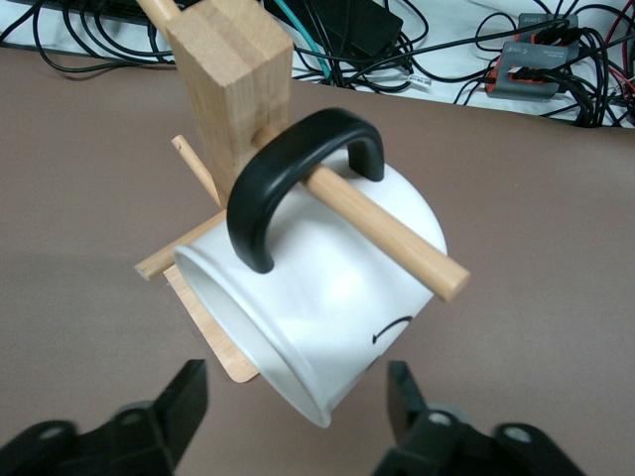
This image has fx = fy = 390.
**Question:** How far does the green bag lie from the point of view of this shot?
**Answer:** green bag not visible

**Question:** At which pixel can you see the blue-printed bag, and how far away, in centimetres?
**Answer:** not in view

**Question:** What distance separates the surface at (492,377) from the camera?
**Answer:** 42.5 cm

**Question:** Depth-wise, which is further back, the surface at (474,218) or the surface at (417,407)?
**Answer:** the surface at (474,218)

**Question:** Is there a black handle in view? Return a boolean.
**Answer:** true

